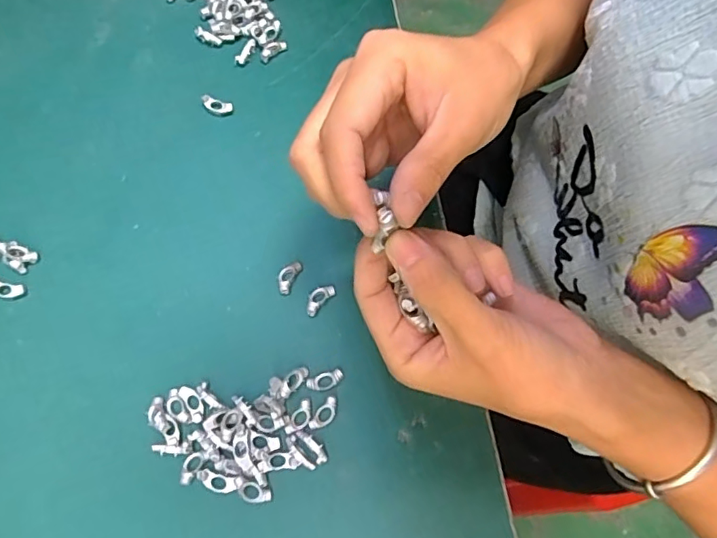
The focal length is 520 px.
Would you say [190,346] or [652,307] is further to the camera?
[190,346]

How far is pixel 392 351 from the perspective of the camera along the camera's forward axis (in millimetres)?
226

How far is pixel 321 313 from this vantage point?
305 mm

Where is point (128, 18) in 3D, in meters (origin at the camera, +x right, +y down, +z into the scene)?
(-0.167, -0.182, 0.381)

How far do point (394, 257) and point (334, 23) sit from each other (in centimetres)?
24.7

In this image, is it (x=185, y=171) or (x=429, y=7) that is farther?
(x=429, y=7)

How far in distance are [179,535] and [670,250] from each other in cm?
26.6

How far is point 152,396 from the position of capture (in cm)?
28.9

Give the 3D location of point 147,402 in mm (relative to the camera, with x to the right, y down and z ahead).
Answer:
(-116, 73, 289)

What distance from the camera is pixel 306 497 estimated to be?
0.893ft

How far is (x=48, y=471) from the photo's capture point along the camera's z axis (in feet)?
0.912

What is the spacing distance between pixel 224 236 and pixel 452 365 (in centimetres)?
17.2

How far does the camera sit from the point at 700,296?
0.660 feet

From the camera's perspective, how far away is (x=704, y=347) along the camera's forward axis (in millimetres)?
207

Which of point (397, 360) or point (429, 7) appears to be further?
point (429, 7)

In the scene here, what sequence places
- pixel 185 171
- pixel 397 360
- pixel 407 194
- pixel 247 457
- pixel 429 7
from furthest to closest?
pixel 429 7 > pixel 185 171 > pixel 247 457 > pixel 397 360 > pixel 407 194

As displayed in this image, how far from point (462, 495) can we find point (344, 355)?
0.096 m

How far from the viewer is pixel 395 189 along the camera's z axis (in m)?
0.194

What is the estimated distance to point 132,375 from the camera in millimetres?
296

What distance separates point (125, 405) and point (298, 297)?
11.1cm

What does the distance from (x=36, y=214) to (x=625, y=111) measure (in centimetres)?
33.6

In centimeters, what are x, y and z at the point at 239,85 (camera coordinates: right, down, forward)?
(-8.1, -12.5, 35.8)

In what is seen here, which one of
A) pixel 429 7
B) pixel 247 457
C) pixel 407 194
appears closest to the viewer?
pixel 407 194
